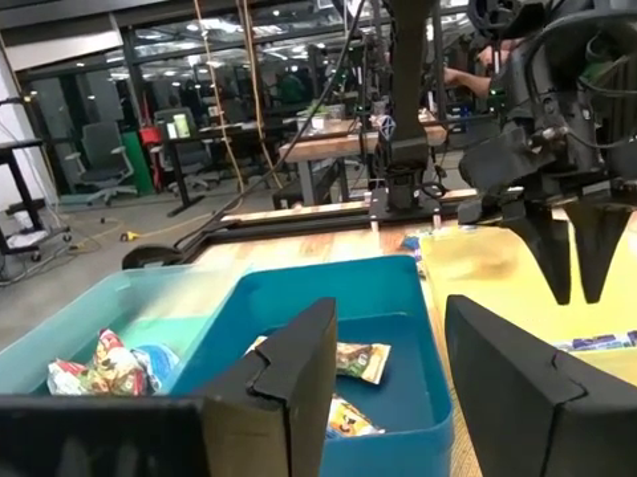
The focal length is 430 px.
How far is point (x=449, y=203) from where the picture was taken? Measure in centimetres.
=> 76.5 centimetres
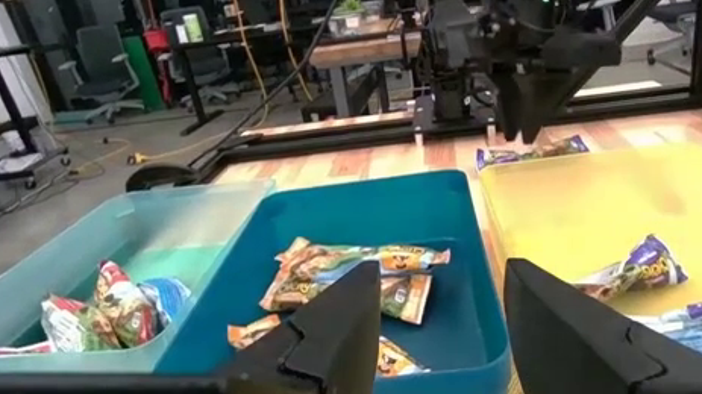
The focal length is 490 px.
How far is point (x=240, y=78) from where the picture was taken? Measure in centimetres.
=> 447.3 centimetres
